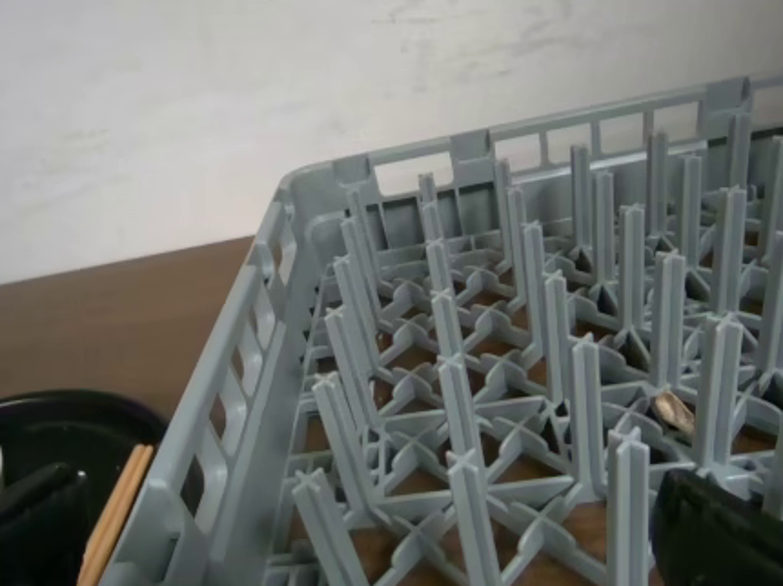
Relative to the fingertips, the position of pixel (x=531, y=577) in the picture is lower.
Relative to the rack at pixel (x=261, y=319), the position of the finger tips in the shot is lower.
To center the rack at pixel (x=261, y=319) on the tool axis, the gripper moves 6.1 centimetres to the left and 8.8 centimetres down.
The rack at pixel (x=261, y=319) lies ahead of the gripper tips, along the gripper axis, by 22.3 centimetres.
